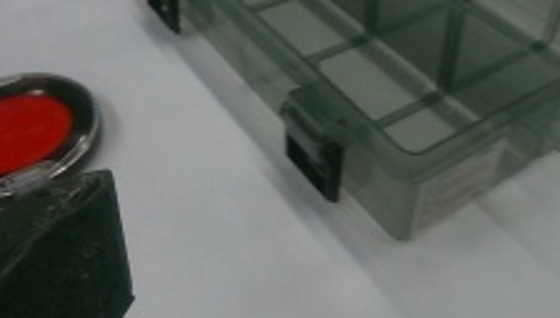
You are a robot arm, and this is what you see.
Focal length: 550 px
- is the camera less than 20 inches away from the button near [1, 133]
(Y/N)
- Y
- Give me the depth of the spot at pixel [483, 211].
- 17.4 centimeters
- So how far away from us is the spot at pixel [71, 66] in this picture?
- 24.4 centimeters
